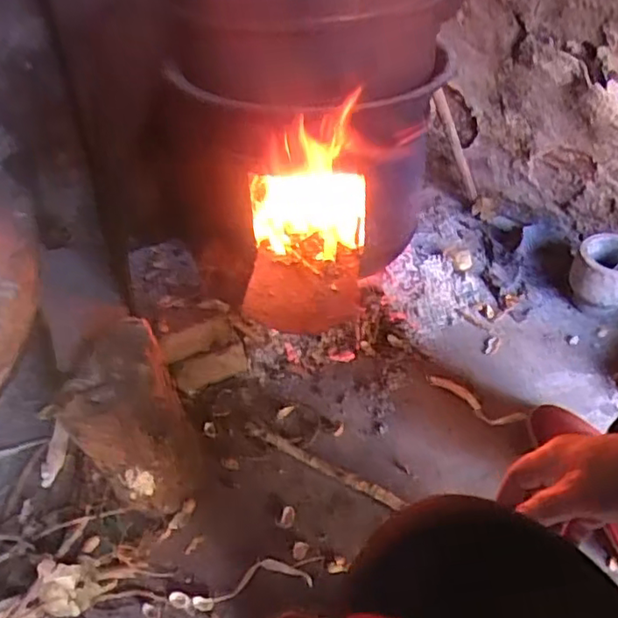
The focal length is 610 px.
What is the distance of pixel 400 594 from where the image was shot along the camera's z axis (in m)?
0.305

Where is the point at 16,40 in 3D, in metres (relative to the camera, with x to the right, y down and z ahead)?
(-0.440, -0.403, 0.920)

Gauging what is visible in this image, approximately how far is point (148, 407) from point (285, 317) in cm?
20.5

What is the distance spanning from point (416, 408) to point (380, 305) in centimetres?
18.3

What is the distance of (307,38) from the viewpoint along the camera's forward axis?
624mm

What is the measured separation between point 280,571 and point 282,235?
44.4 cm

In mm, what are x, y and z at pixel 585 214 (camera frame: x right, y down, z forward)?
(490, -167, 1087)

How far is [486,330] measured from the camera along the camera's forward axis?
101.0 cm

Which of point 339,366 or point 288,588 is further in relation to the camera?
point 339,366

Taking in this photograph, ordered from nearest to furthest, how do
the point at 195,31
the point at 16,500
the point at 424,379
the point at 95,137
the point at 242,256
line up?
the point at 195,31
the point at 16,500
the point at 424,379
the point at 242,256
the point at 95,137

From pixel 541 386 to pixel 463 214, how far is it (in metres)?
0.426

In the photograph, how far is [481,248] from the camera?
1152mm

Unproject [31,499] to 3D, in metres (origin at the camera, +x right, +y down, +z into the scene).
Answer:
(-0.364, 0.249, 0.802)

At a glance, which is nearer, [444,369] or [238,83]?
[238,83]

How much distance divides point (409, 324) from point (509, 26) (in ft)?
1.619

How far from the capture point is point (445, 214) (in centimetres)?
123.0

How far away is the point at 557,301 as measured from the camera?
3.484 feet

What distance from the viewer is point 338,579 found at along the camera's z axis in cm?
73.0

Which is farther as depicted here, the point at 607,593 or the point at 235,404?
the point at 235,404

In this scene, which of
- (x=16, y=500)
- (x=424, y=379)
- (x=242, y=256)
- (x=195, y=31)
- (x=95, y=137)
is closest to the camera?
(x=195, y=31)

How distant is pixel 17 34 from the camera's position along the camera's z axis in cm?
91.4

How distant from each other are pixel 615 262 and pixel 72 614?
3.030ft

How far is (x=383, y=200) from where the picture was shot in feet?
2.496
